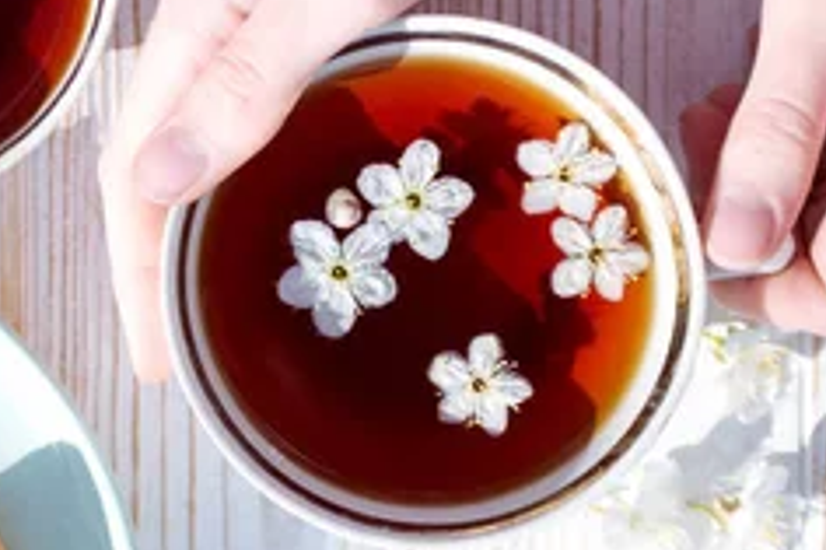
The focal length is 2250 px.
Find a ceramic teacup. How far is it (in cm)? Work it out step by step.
Position in the image: (628, 397)
Opposite edges: (257, 481), (663, 145)
Apparent size = sqrt((663 - 257)^2 + (481 - 145)^2) = 527 px
Real size: about 9.0 cm
Distance = focal length * real size / apparent size = 2250 * 9.0 / 527 = 38.4 cm
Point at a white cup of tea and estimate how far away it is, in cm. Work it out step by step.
Position in the image: (481, 285)
Opposite edges: (222, 446), (656, 131)
Apparent size = sqrt((656 - 222)^2 + (446 - 131)^2) = 536 px
Real size: about 9.4 cm
Distance = focal length * real size / apparent size = 2250 * 9.4 / 536 = 39.5 cm
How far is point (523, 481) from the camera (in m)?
0.389
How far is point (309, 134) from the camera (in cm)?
39.5
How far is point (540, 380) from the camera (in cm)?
39.4
